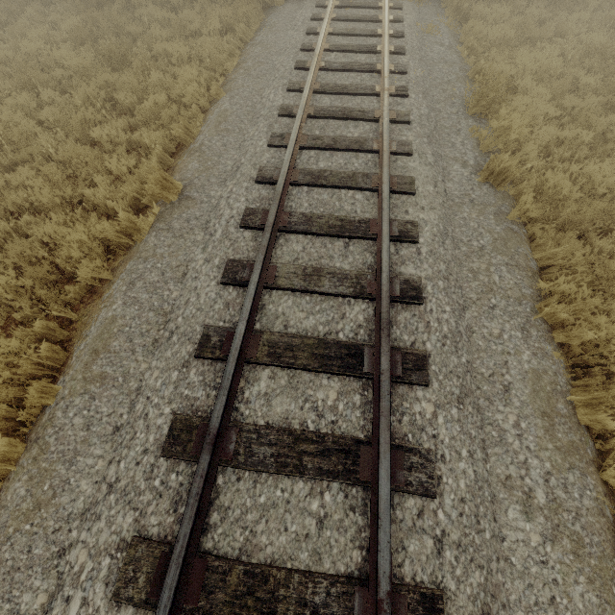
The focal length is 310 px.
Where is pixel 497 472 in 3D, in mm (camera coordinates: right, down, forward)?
(1794, 1558, 2906)

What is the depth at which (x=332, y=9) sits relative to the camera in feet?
28.4

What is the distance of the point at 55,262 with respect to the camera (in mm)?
5035

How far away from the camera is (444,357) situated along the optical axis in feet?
11.0

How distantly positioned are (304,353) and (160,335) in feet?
5.82

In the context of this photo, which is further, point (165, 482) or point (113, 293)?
point (113, 293)

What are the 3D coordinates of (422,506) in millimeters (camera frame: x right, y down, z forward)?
(990, 1719, 2650)

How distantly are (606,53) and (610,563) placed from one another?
10.6m

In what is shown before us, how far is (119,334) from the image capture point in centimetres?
372

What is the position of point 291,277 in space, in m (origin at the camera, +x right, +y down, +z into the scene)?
(-0.20, -0.38, 3.87)

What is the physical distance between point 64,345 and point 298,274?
10.9 feet

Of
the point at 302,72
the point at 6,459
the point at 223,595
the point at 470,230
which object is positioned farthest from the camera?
the point at 302,72

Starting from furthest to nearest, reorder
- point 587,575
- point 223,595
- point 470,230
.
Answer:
1. point 470,230
2. point 587,575
3. point 223,595

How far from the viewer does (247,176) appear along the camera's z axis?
197 inches

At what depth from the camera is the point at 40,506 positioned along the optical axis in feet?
9.25

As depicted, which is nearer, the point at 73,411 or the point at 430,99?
the point at 73,411

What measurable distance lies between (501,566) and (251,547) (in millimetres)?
2065

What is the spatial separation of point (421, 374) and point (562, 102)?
25.1 ft

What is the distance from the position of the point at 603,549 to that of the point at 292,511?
2.69 meters

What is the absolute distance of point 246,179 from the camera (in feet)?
16.3

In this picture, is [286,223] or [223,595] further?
[286,223]

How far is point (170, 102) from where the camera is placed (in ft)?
22.9

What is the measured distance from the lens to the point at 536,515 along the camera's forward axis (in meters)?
2.72
